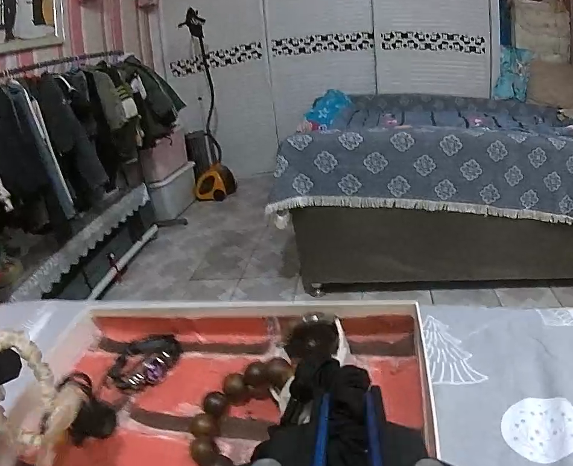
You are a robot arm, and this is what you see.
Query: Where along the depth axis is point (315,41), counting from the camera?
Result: I'd estimate 2.99 m.
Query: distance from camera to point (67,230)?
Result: Its depth is about 1.58 m.
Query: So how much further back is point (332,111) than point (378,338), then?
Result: My estimate is 2.20 m.
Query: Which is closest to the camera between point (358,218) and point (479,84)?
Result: Pretty sure it's point (358,218).
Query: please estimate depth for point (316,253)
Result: It's roughly 1.57 m from the lens.
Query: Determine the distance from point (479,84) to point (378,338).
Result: approx 3.32 m
